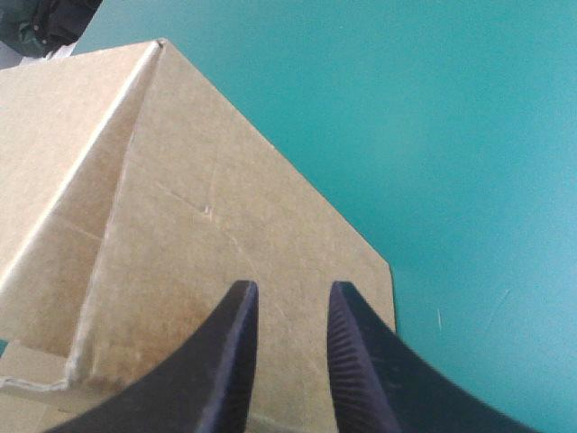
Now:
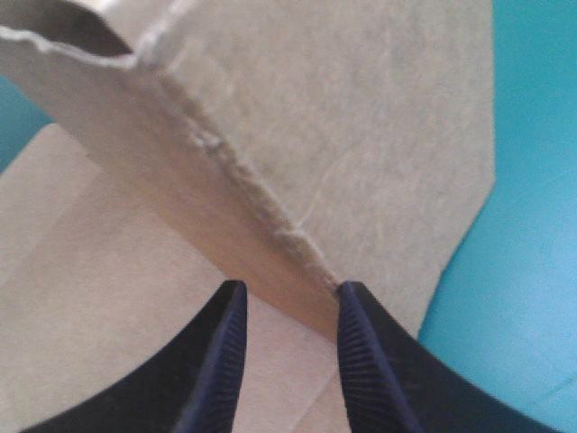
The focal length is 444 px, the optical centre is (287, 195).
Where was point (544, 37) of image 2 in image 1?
[395, 134]
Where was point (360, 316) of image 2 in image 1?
on the gripper
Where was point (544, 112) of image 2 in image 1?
[405, 197]
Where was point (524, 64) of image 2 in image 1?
[385, 159]
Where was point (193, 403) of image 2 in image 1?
on the gripper
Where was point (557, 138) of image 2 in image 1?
[419, 217]
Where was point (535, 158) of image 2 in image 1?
[407, 237]
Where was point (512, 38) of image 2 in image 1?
[373, 139]
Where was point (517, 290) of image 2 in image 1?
hidden
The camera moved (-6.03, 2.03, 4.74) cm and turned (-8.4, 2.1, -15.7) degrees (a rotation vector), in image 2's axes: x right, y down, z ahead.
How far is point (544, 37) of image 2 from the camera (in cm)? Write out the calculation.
In image 1: (395, 134)
Lens distortion: small
Without the rotation = (395, 134) rotated by (8.4, -2.1, 15.7) degrees = (402, 98)
Disparity in x = 402 - 544 = -142 px
Pixels from centre = 402 - 287 = 115 px
Depth = (focal length * move right - pixels from centre * move ahead) / disparity = (444 * (-6.03) - 115 * 4.74) / (-142) = (-2677.32 - 545.1) / (-142) = -3222.42 / (-142) = 22.7 cm
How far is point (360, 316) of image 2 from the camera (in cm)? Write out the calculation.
In image 1: it moves with the camera, so can't triangulate
Estimated depth: about 9.8 cm
